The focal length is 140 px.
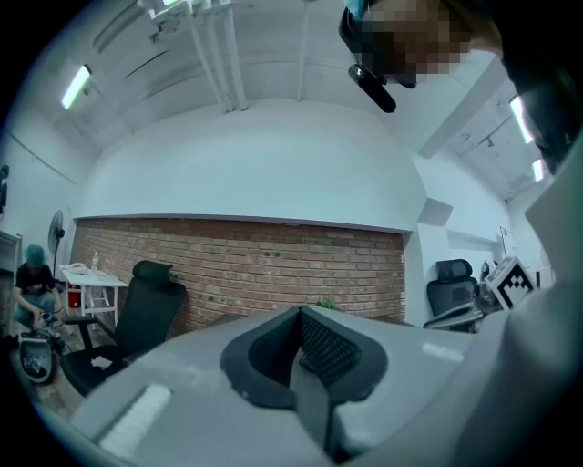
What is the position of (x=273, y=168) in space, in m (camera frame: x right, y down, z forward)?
(-0.149, -0.491, 0.936)

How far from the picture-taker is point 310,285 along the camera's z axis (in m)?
0.878

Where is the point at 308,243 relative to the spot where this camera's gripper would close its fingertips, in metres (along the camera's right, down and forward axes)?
(0.091, 0.006, 0.839)

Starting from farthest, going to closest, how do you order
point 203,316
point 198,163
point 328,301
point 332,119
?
point 332,119, point 198,163, point 203,316, point 328,301

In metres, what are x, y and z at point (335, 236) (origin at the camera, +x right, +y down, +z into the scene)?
(0.301, 0.009, 0.971)

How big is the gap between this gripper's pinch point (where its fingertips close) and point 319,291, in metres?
0.840

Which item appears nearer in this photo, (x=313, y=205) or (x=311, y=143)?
(x=313, y=205)

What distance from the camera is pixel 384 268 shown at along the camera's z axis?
0.924 m

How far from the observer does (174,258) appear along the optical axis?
2.813 ft

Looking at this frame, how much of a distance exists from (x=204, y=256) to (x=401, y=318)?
157.7cm

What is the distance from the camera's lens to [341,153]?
1.006 metres

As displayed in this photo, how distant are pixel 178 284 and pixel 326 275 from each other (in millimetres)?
1043

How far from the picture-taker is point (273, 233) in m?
0.954

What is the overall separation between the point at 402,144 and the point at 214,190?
1.668m

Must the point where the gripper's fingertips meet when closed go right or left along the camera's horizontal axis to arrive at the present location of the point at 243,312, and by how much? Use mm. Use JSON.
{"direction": "left", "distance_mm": 341}

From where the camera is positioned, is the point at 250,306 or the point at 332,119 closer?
the point at 250,306

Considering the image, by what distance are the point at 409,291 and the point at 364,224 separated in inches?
25.92

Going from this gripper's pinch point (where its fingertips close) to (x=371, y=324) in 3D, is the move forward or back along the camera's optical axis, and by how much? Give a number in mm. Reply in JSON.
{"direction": "back", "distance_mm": 37}

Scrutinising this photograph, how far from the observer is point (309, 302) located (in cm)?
84.8

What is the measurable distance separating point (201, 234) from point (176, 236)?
249mm

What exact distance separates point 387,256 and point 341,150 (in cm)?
95.2

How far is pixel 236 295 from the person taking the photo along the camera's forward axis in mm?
831

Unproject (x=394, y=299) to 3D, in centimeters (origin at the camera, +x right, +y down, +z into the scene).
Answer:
(77.6, 49.6, 86.3)

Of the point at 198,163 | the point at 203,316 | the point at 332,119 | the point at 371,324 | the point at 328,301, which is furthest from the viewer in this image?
the point at 332,119

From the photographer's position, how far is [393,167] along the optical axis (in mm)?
1014

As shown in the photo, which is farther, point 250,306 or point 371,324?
point 250,306

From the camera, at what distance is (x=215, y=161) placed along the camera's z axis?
93.9cm
